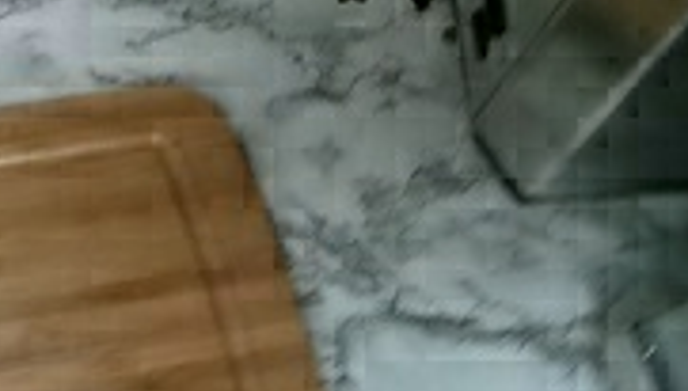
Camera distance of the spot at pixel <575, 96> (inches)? It's roughly 13.0 inches from the lens.
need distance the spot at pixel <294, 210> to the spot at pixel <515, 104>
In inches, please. Somewhere around 3.3 inches.
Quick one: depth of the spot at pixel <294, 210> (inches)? It's 15.7 inches away.
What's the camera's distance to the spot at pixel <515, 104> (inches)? 14.1 inches from the camera.
